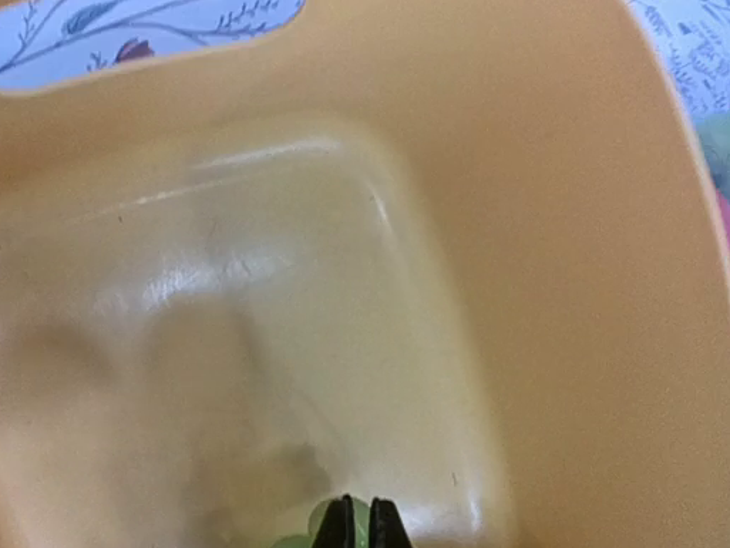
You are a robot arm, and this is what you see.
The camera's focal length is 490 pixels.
Of the point at (471, 456) and the point at (66, 272), the camera is farther from the point at (471, 456).
The image puts the point at (501, 83) at a depth of 0.122 m.
From where the picture was taken, the point at (343, 135) is about 0.177 m away.
The camera sees the point at (329, 19) at a depth of 0.115 m.
The distance between the lens and the point at (84, 182) is 0.143 m.
The camera's distance to the point at (605, 155) comes out to 0.107 m.
The distance separating the point at (66, 272) and the point at (501, 83) is roughly 0.149 m.
